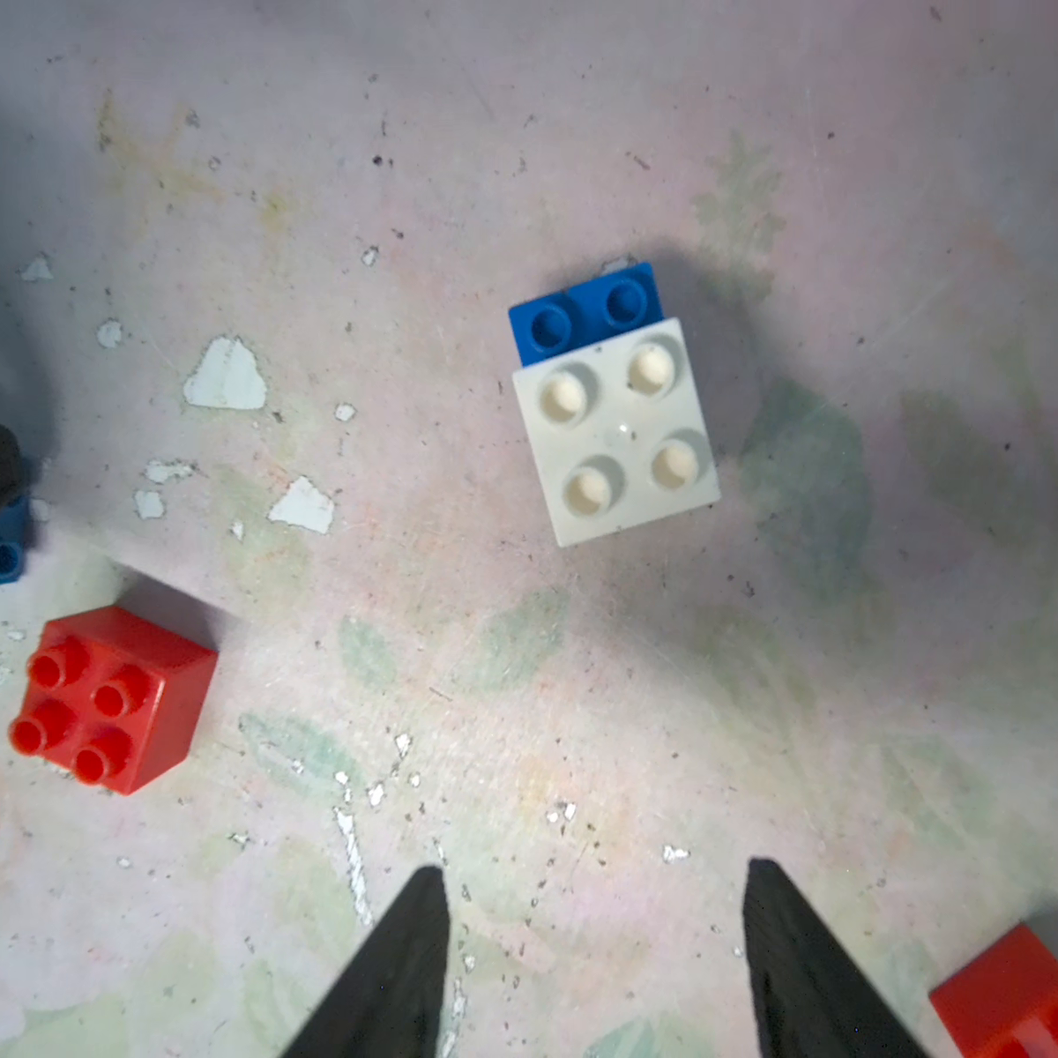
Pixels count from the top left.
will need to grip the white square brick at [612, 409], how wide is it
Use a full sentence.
Width-wise, the white square brick at [612, 409] comes in at 3.2 centimetres.
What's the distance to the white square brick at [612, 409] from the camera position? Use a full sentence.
The z-distance from the camera to the white square brick at [612, 409] is 11.1 centimetres.
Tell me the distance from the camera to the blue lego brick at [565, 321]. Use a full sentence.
The range from the camera to the blue lego brick at [565, 321] is 12.4 centimetres.
